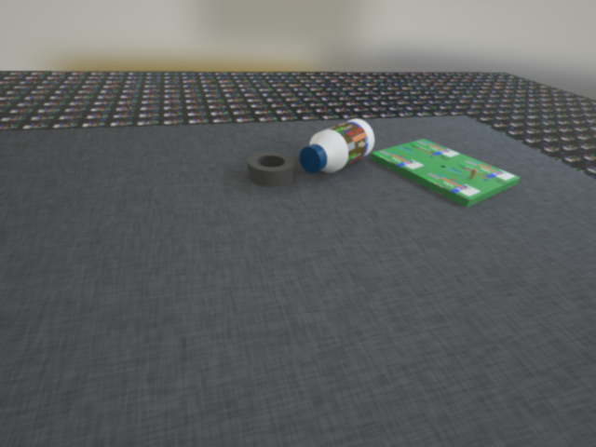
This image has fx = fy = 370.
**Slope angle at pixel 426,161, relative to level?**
0°

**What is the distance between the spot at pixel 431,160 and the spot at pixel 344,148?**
13.1 centimetres

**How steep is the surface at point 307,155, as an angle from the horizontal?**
90°

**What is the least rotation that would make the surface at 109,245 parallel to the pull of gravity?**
90°

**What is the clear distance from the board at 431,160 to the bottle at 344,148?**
0.7 centimetres

